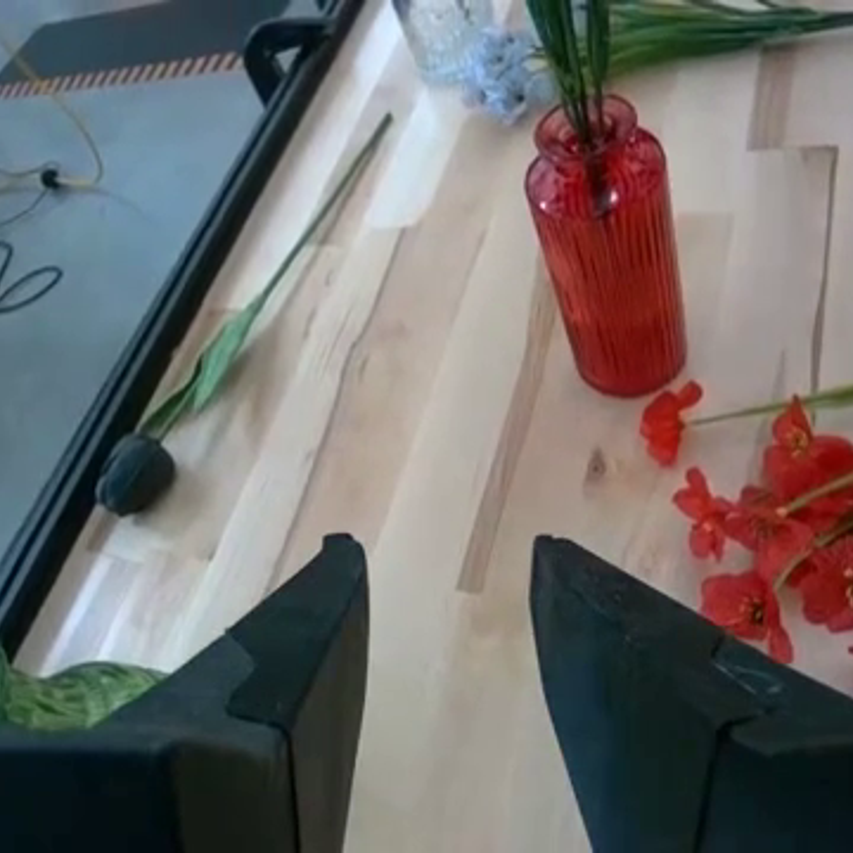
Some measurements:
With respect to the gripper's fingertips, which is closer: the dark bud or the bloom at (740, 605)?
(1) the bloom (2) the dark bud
1
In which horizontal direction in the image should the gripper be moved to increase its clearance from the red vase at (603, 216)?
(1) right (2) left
2
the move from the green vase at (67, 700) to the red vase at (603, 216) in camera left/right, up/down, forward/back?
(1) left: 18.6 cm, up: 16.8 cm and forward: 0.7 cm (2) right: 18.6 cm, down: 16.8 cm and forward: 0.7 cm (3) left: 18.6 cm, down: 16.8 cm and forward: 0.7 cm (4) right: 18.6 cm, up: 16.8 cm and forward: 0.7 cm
4
